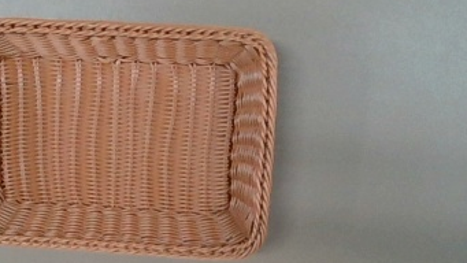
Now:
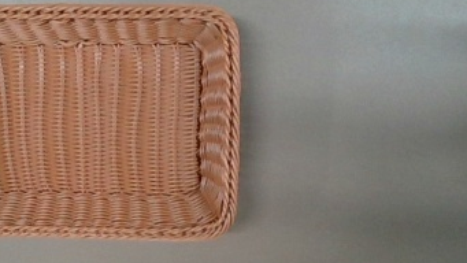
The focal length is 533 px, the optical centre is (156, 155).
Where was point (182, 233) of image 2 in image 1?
[211, 252]
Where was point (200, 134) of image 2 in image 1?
[232, 155]
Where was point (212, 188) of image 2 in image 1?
[242, 209]
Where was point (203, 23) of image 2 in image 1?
[242, 46]
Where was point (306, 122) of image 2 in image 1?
[337, 147]
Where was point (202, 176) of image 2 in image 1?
[231, 196]
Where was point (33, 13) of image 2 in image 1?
[75, 28]
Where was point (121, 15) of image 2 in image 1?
[161, 35]
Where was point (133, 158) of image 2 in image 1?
[164, 175]
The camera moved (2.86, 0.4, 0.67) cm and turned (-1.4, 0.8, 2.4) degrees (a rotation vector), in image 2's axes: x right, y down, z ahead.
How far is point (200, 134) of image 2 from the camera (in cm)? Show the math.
Same point in image 1: (232, 155)
Lens distortion: small
Corrected for the turn = (232, 155) rotated by (1.4, -0.8, -2.4) degrees = (224, 139)
Parallax in x = 224 − 200 = 24 px
Pixels from centre = 224 − 156 = 68 px
Depth = (focal length × move right − pixels from centre × move ahead) / parallax = (533 × 2.86 − 68 × 0.67) / 24 = (1524.38 − 45.56) / 24 = 1478.82 / 24 = 61.6 cm
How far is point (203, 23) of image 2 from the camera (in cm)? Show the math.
Same point in image 1: (242, 46)
Lens distortion: small
Corrected for the turn = (242, 46) rotated by (1.4, -0.8, -2.4) degrees = (230, 29)
Parallax in x = 230 − 203 = 27 px
Pixels from centre = 230 − 156 = 74 px
Depth = (focal length × move right − pixels from centre × move ahead) / parallax = (533 × 2.86 − 74 × 0.67) / 27 = (1524.38 − 49.58) / 27 = 1474.8 / 27 = 54.6 cm
